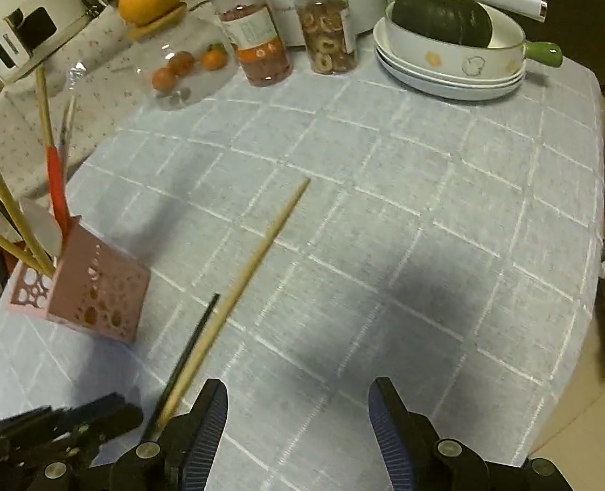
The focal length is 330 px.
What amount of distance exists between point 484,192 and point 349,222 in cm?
11.9

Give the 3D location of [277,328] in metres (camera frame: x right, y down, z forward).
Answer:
(-0.018, 0.060, 0.233)

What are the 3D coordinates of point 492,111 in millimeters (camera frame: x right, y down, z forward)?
(195, -148, 286)

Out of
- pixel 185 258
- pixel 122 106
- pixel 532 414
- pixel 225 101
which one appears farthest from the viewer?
pixel 122 106

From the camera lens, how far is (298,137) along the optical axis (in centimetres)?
31.7

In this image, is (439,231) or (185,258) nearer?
(439,231)

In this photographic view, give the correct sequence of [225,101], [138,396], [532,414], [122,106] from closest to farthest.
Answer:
[532,414] → [138,396] → [225,101] → [122,106]

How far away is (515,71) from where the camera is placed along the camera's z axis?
0.253 meters

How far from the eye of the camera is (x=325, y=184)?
11.15 inches

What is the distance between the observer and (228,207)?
0.296 m

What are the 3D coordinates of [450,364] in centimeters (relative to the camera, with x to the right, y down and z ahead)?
(9.9, 7.6, 19.4)

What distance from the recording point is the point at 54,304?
175mm

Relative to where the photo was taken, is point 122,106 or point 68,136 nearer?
point 68,136

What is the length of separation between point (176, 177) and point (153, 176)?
0.123 feet

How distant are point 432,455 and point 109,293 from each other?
252 millimetres

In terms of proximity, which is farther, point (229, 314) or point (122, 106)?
point (122, 106)

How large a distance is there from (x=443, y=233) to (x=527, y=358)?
4.42 inches

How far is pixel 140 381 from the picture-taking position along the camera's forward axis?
0.237 metres

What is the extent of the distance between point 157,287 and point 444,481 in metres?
0.272

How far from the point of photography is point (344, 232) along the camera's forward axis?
0.258 m

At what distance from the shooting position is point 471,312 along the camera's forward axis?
8.14 inches

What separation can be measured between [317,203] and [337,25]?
21.2 centimetres

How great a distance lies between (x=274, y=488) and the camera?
7.02 inches
